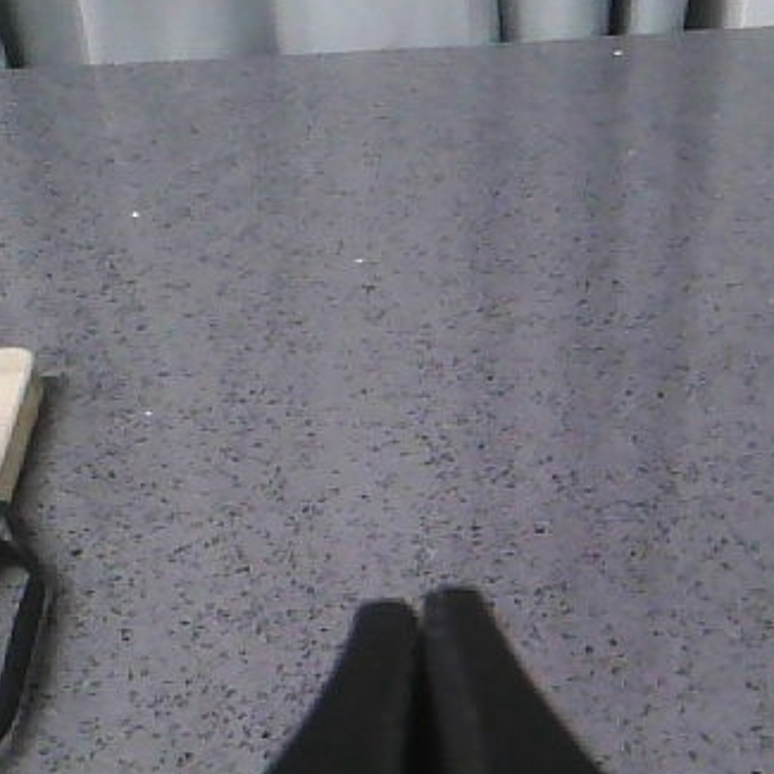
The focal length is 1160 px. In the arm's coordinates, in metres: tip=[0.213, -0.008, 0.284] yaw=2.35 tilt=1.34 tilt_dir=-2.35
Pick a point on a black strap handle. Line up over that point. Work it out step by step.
Black strap handle: at (20, 660)
Spot straight below the gripper: below the picture
Error right in the picture ≈ -0.122 m
Error up in the picture ≈ 0.147 m
Picture right, in the arm's axes = (cos(yaw), sin(yaw)) = (cos(2.35), sin(2.35)) = (-0.703, 0.711)
Picture up, in the arm's axes = (-sin(yaw), cos(yaw)) = (-0.711, -0.703)
Move = error right × picture right + error up × picture up = -0.122 × (-0.703, 0.711) + 0.147 × (-0.711, -0.703) = (-0.019, -0.190) m
Goal = tip + move = (0.213, -0.008) + (-0.019, -0.190) = (0.194, -0.198) m
Distance to move = √((-0.019)² + (-0.190)²) = 0.191 m
Lined up before the move (within 0.02 m)? 0.191 ≥ 0.02, so no
